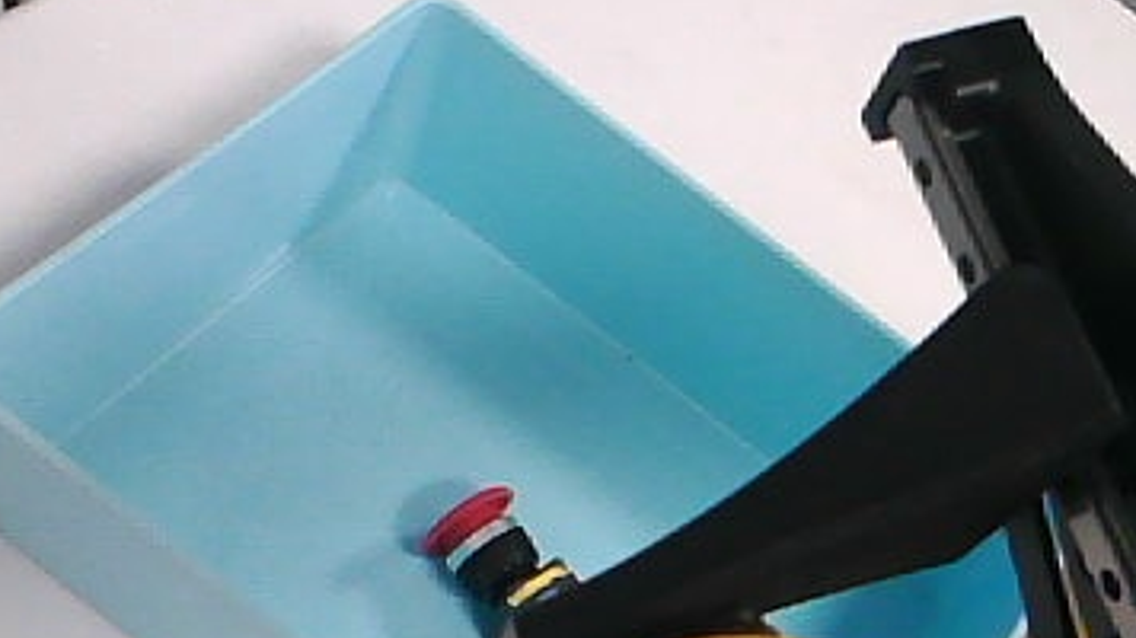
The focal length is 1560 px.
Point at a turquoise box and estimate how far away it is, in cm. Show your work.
Position in the image: (148, 314)
Opposite edges: (131, 629), (632, 142)
Span in pixels = √((632 − 131)² + (629 − 142)²) = 699 px
True span ≈ 24.2 cm
Distance = focal length × true span ÷ span in pixels = 1560 × 24.2 ÷ 699 = 54.0 cm
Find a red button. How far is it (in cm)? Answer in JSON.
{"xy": [477, 518], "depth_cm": 54.9}
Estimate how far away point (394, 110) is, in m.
0.614
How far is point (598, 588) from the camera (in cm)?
16.0
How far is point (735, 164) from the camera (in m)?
0.737
